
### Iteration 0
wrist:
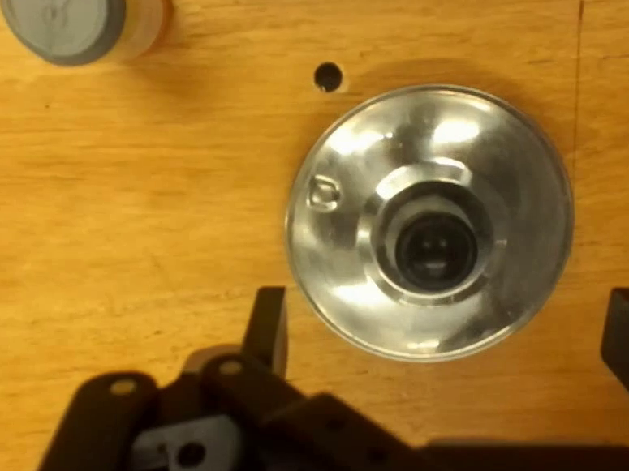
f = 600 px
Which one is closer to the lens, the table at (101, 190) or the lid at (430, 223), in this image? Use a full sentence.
Measured from the camera, the closer of the table at (101, 190) and the lid at (430, 223) is the lid.

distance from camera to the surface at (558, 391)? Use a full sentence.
The photo places the surface at (558, 391) at a depth of 21.9 cm.

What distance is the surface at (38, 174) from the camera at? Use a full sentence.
Measured from the camera, the surface at (38, 174) is 20.2 cm away.


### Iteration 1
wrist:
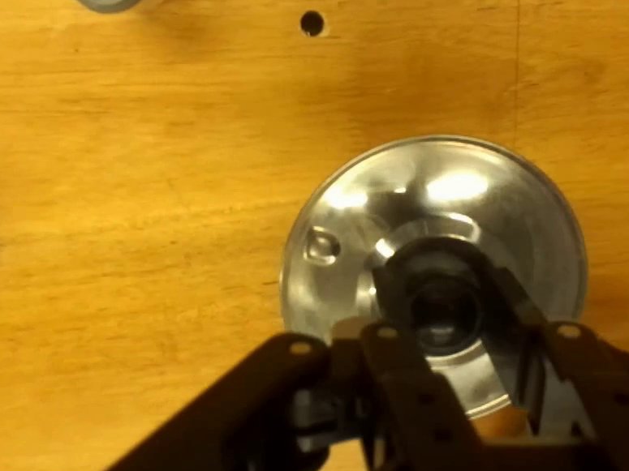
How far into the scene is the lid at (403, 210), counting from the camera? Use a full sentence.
The estimated depth of the lid at (403, 210) from the camera is 17.1 cm.

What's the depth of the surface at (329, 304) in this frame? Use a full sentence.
The photo places the surface at (329, 304) at a depth of 17.9 cm.

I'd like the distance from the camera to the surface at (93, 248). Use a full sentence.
The surface at (93, 248) sits 26.3 cm from the camera.

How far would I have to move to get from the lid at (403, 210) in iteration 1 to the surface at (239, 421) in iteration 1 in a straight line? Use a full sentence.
The estimated distance from the surface at (239, 421) in iteration 1 to the lid at (403, 210) in iteration 1 is 9.1 cm.

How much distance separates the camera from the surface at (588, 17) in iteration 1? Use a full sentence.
The surface at (588, 17) in iteration 1 is at a depth of 22.6 cm.

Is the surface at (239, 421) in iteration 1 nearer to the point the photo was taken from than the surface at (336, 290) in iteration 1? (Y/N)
Y

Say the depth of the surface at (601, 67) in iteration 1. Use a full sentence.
Looking through the camera, the surface at (601, 67) in iteration 1 is about 23.3 cm away.

